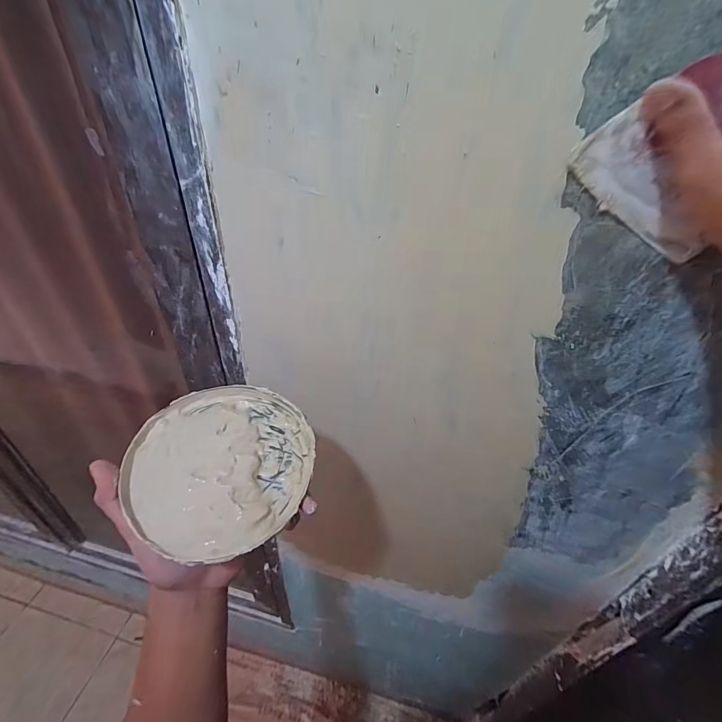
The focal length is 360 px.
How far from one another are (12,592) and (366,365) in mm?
1741

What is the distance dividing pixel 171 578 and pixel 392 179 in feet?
1.191

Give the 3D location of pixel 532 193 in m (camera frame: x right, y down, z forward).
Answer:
(0.132, -0.129, 0.274)

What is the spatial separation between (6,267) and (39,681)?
1.288 metres

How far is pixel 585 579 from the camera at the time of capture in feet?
1.795

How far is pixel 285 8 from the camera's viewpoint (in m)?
0.249

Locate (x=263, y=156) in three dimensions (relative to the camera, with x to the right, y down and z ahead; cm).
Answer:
(-8.5, -17.7, 30.8)

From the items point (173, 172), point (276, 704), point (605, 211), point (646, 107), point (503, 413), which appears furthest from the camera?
point (276, 704)

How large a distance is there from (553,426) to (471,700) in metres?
1.114

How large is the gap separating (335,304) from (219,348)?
186 mm

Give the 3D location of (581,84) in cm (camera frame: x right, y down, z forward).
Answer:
(14.4, -18.1, 23.3)

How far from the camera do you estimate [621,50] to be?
220 millimetres

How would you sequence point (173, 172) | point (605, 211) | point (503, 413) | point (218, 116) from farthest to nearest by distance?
1. point (503, 413)
2. point (173, 172)
3. point (218, 116)
4. point (605, 211)

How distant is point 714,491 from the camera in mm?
402

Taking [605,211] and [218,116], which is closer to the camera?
[605,211]

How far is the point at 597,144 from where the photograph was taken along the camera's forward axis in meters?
0.242

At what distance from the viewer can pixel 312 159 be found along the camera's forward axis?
0.299 meters

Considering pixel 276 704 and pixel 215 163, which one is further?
pixel 276 704

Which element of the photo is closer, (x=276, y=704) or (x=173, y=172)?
(x=173, y=172)

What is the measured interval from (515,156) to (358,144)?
0.121m

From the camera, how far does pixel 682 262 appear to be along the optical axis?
0.899ft

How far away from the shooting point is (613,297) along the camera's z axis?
0.996ft

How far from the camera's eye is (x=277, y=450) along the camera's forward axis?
0.321m
